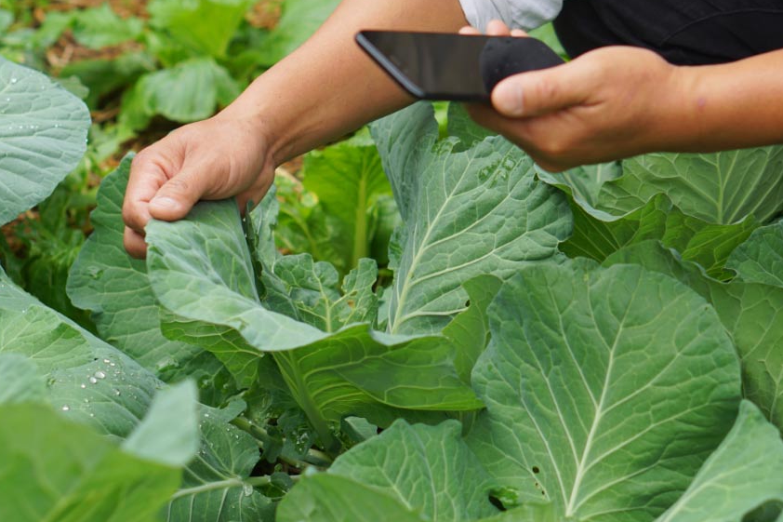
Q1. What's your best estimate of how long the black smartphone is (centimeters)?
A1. 13.6 cm

